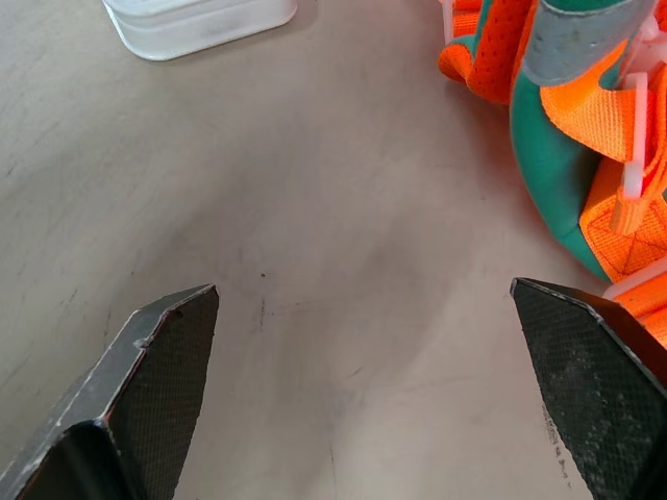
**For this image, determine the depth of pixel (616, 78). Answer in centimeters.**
Close to 12.0 cm.

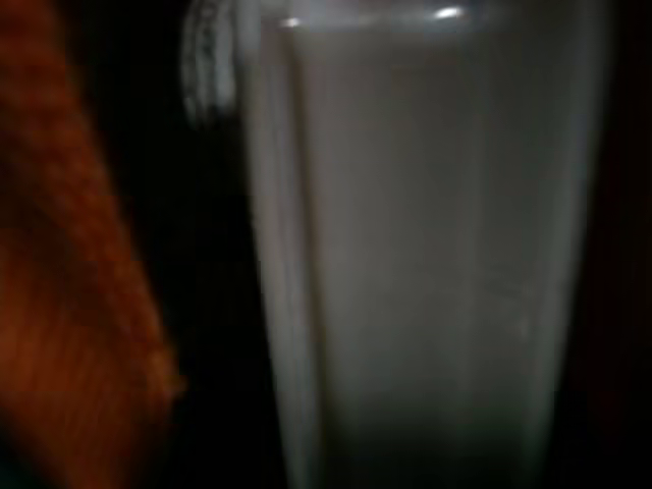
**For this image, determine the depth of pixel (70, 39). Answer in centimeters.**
Close to 7.0 cm.

